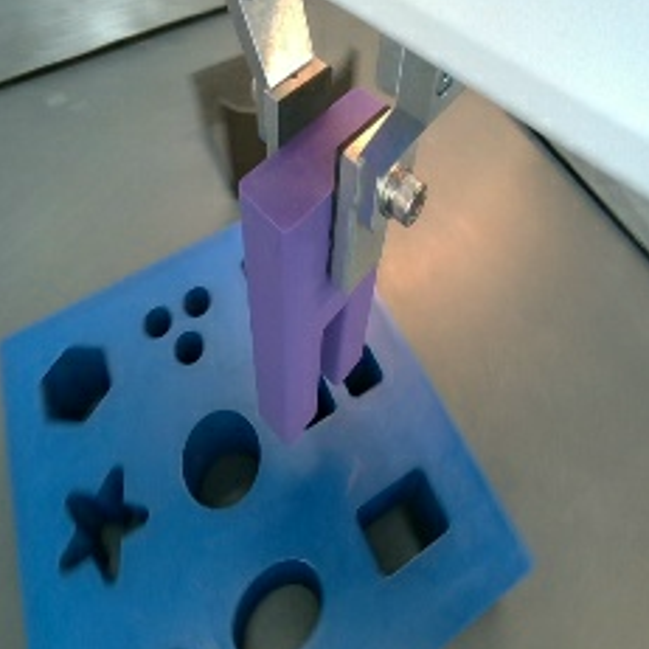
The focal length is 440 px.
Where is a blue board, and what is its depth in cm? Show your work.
Pixel: (125, 405)
Edges: (12, 480), (462, 438)
Span in the image = sqrt((462 - 12)**2 + (480 - 438)**2) = 452 px
True span ~ 24.7 cm
Depth = focal length * true span / span in the image = 440 * 24.7 / 452 = 24.0 cm
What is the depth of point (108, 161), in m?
0.42
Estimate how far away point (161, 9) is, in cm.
51.2
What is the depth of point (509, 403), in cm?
30.8
